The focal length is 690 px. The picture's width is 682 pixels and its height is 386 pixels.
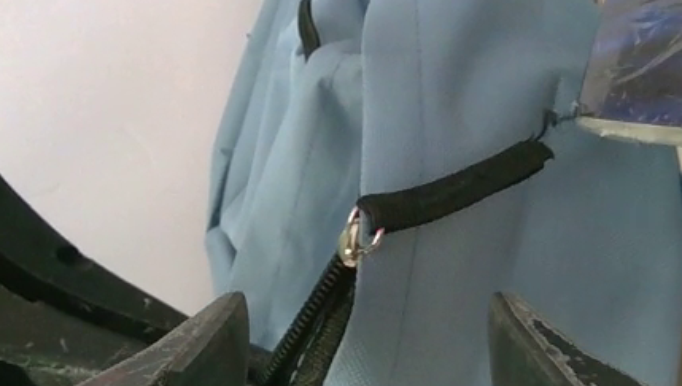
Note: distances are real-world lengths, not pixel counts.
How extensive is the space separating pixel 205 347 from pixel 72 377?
0.07m

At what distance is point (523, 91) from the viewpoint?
184 mm

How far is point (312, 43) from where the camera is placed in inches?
12.59

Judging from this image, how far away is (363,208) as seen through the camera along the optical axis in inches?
6.06

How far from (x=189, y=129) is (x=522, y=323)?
0.63 metres

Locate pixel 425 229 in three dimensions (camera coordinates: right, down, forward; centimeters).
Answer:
(2.0, 0.9, 16.3)

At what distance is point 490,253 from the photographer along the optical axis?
0.584ft

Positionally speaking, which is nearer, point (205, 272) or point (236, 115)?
point (236, 115)

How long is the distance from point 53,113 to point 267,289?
1.337 feet

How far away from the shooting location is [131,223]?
701mm

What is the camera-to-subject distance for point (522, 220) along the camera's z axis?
18.5 centimetres

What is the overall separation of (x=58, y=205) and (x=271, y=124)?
358 mm

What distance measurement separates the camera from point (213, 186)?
0.55m

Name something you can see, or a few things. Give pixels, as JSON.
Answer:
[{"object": "pull ring", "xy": [358, 242]}]

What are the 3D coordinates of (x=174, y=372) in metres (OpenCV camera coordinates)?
(-0.023, 0.025, 0.097)

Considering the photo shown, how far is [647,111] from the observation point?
0.475 feet
